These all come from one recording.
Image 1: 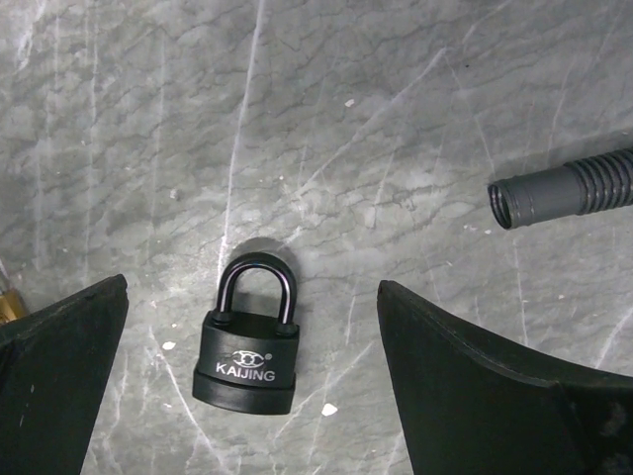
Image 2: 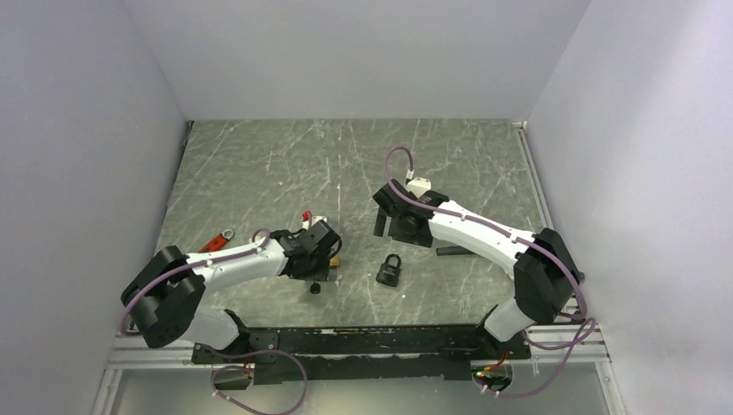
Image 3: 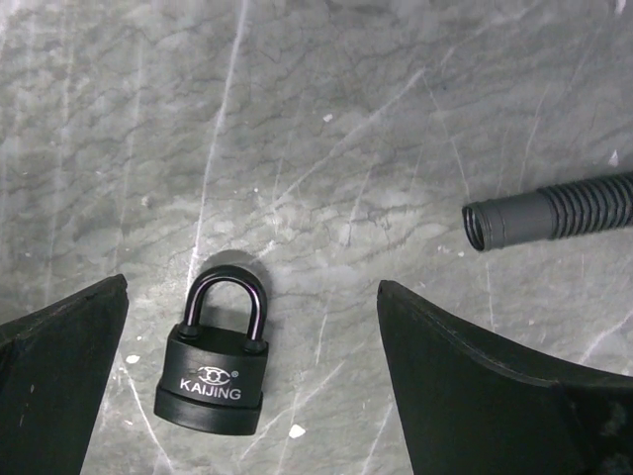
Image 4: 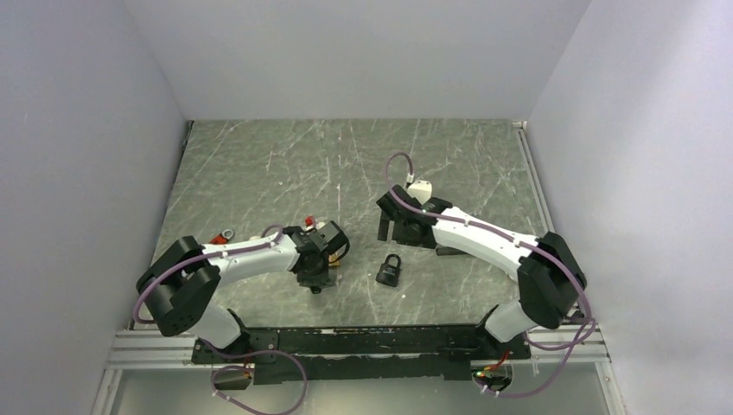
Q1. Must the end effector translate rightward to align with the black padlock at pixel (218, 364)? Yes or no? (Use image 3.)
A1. no

